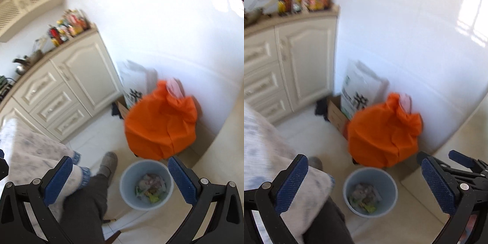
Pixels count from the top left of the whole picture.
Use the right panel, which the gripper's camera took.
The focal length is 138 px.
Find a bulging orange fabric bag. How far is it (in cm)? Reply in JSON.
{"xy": [383, 133], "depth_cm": 64.0}
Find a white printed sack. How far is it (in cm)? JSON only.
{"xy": [359, 89], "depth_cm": 72.1}
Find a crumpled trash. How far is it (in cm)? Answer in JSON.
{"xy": [365, 197], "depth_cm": 68.8}
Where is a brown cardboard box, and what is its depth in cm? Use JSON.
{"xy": [335, 114], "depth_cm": 93.5}
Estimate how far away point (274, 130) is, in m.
0.266
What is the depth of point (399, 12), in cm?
45.3
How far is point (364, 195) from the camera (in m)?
0.687
